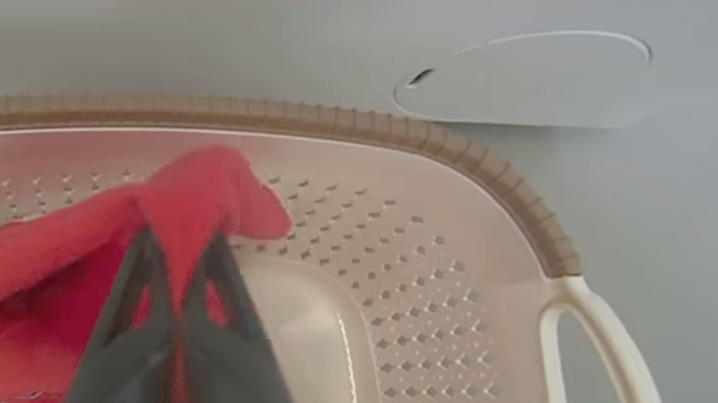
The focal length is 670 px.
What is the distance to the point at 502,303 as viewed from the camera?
296mm

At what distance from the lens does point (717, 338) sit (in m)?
0.476

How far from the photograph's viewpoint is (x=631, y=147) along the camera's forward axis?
0.496 metres

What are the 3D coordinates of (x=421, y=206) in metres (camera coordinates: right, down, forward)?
(0.025, 0.003, 0.297)

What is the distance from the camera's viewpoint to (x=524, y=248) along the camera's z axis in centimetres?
28.1

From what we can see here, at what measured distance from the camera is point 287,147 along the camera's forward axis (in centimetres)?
26.4

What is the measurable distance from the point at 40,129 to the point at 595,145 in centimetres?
36.9

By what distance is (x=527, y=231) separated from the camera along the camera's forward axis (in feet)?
0.909

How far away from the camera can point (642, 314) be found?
0.463m

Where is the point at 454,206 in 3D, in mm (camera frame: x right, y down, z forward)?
(37, 2, 290)

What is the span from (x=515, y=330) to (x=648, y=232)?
227 millimetres

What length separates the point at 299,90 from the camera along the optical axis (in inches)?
13.63

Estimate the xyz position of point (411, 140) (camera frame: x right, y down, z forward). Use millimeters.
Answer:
(19, -23, 266)

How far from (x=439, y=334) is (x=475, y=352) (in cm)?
2.4

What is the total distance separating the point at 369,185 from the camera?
0.289 m
